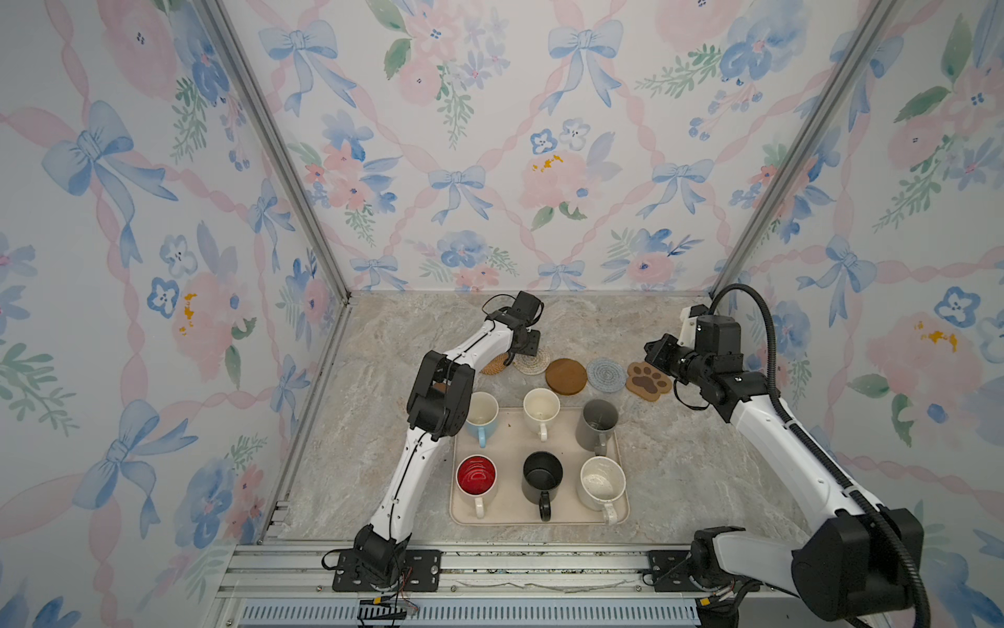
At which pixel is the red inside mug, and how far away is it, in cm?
(476, 474), 84.9 cm
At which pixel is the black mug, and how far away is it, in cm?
(541, 477), 86.0 cm
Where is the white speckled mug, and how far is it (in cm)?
(602, 481), 85.2 cm
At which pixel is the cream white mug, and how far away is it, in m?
(540, 405), 0.928 m
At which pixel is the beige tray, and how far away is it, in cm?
(508, 507), 83.3 cm
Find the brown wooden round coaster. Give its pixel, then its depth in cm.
(566, 376), 104.2 cm
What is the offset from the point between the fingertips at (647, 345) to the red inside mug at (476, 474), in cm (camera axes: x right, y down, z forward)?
-36.7, 28.0, 0.9
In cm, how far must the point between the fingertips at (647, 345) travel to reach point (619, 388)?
21.1
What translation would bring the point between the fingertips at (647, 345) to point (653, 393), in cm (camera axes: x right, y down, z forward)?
7.6, 12.7, 16.3
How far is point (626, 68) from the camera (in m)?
0.799
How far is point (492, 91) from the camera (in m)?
0.832
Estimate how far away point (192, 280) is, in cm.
65.2
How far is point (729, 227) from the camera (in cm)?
108.1
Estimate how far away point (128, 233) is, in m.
0.539
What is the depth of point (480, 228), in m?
1.083
